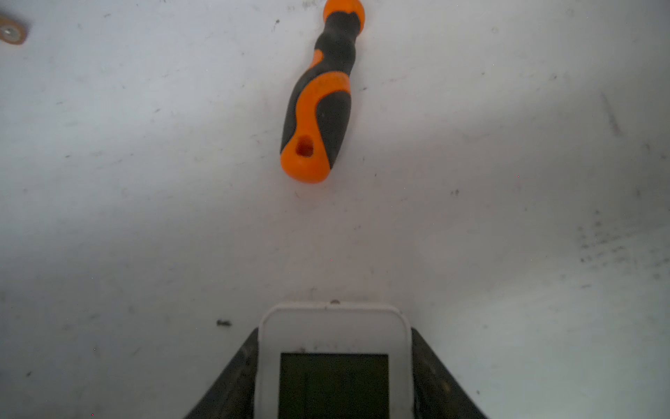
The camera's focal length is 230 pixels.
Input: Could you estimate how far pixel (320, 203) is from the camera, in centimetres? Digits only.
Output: 10.7
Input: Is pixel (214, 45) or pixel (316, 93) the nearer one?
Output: pixel (316, 93)
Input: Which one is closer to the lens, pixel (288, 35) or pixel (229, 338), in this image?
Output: pixel (229, 338)
